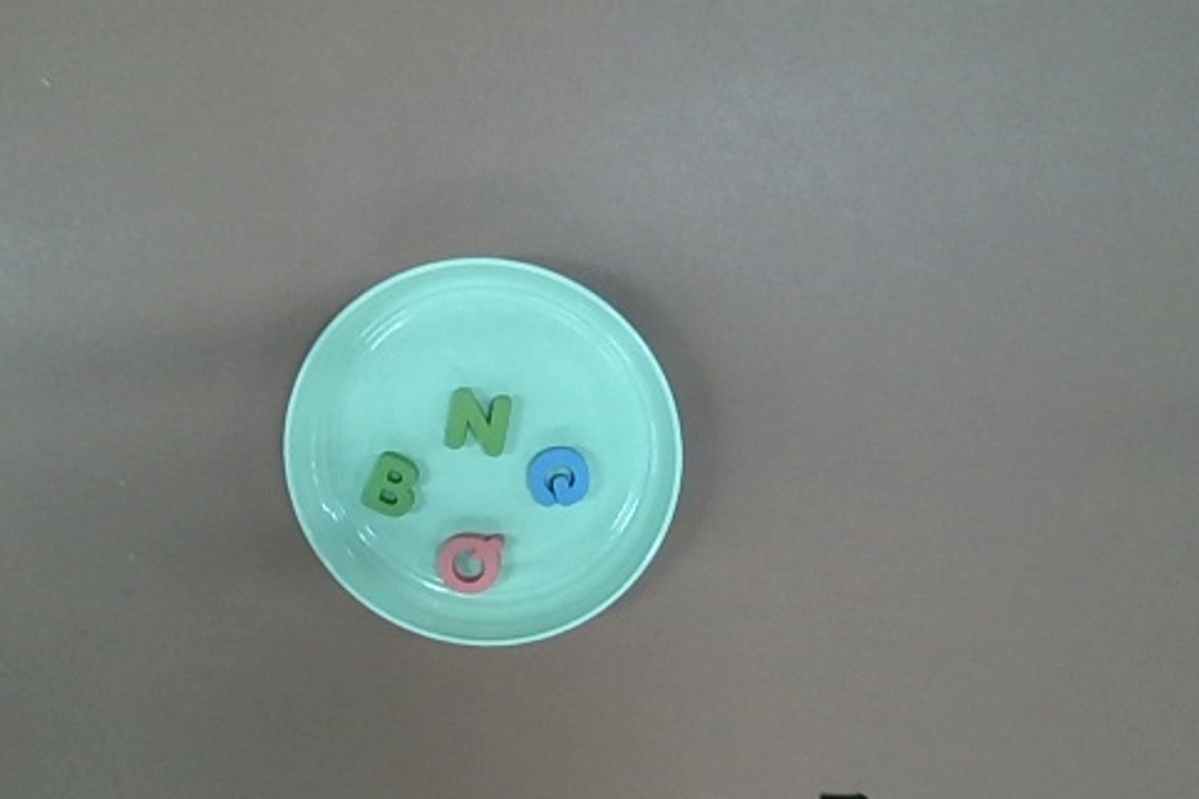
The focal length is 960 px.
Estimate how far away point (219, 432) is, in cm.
50.1
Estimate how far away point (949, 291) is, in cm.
48.2
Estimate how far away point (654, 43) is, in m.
0.457
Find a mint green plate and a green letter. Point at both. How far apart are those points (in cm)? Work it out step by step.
Mint green plate: pixel (485, 326), depth ≈ 48.4 cm
Green letter: pixel (470, 418), depth ≈ 49.0 cm
Gap in the image plane ≈ 4.7 cm
Depth gap = 49.0 − 48.4 = 0.6 cm
Distance = √(gap in the image plane² + depth gap²) = √(4.7² + 0.6²) = 4.7 cm
